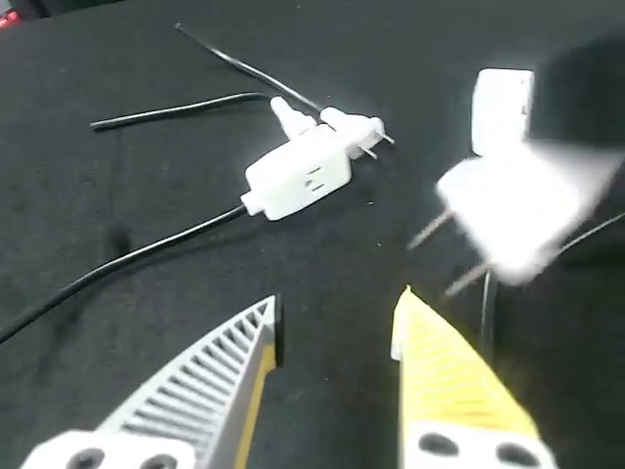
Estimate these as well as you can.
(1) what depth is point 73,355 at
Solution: Around 7.9 in.
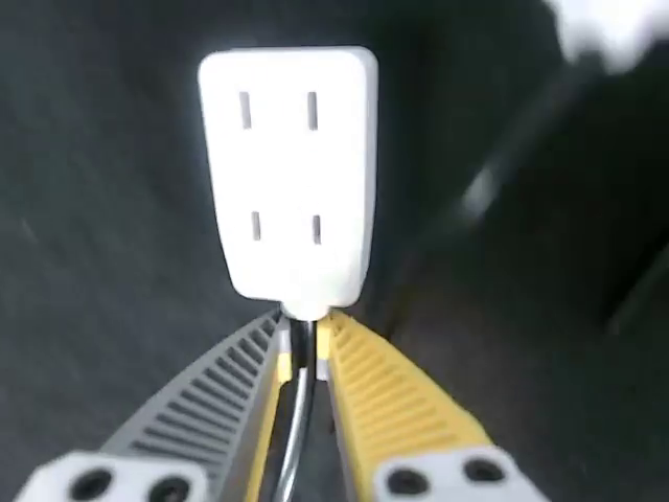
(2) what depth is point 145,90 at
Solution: Around 4.1 in.
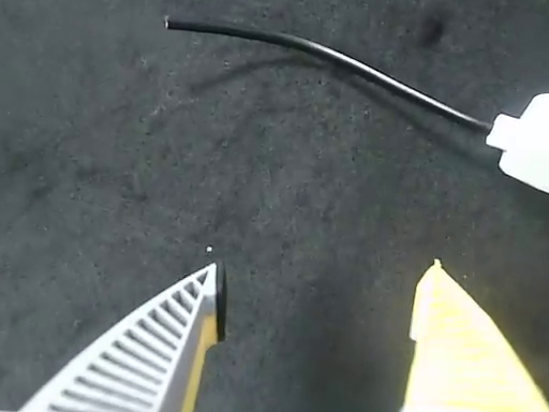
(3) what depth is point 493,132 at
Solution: Around 6.5 in.
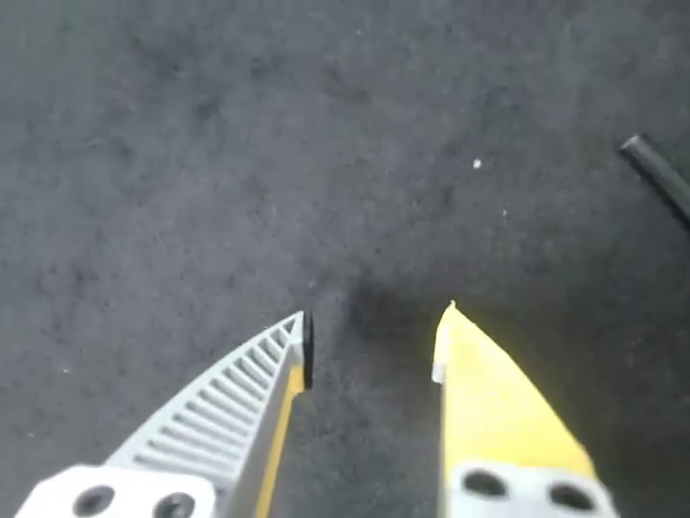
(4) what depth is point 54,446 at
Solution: Around 6.4 in.
